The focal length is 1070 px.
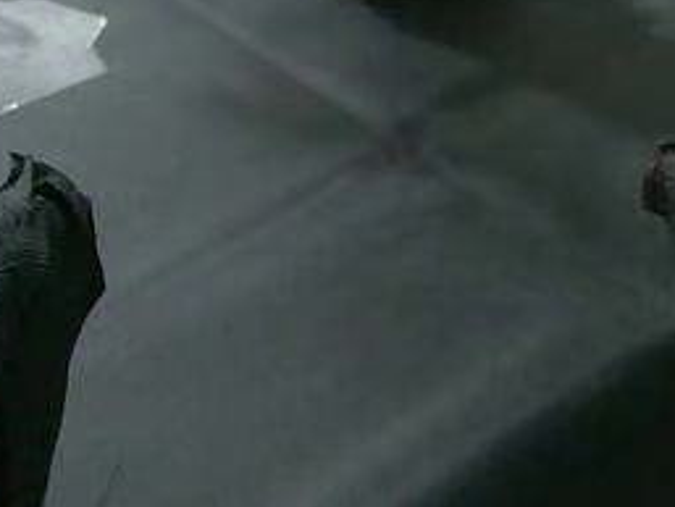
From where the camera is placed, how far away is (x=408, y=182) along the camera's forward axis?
0.19 metres

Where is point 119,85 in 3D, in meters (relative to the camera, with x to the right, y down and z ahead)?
(-0.046, -0.036, 0.222)

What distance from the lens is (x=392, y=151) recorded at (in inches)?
7.85

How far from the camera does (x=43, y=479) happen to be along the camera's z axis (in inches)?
3.40

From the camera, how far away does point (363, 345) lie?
0.535 ft

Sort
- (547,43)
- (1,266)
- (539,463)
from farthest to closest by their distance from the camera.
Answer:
1. (547,43)
2. (539,463)
3. (1,266)

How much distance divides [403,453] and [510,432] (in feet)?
0.05

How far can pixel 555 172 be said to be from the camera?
0.19 metres

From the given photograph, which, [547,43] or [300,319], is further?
[547,43]

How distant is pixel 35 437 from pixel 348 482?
0.07 m

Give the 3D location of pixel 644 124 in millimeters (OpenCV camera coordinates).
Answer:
(58, -24, 201)

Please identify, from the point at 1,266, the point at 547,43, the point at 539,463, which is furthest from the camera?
the point at 547,43

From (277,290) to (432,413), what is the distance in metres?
0.04

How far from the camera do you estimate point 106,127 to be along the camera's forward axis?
0.21m

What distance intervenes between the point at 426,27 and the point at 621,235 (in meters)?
0.07

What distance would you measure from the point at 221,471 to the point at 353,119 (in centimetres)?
8.4

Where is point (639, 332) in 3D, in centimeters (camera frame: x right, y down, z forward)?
(4.5, 1.1, 16.2)

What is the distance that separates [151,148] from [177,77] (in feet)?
0.08

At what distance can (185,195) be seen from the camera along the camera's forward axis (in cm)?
19.3

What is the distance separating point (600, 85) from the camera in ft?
0.69

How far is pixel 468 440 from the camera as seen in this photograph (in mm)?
150

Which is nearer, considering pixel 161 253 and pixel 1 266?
pixel 1 266

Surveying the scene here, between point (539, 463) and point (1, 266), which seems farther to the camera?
point (539, 463)
